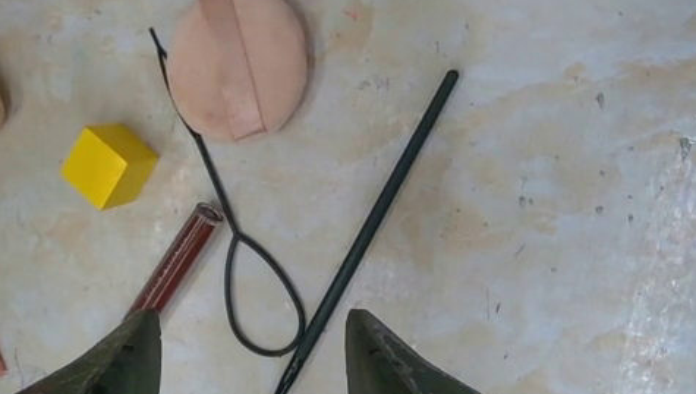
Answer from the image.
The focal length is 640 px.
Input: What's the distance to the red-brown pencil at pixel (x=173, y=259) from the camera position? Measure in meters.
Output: 0.263
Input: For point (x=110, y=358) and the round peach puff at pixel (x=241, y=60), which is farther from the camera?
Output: round peach puff at pixel (x=241, y=60)
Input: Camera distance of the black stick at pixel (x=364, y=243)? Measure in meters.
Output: 0.248
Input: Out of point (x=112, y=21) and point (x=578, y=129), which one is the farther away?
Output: point (x=112, y=21)
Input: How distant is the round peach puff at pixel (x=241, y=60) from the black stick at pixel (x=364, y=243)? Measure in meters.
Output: 0.084
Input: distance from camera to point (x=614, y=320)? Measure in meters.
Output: 0.233
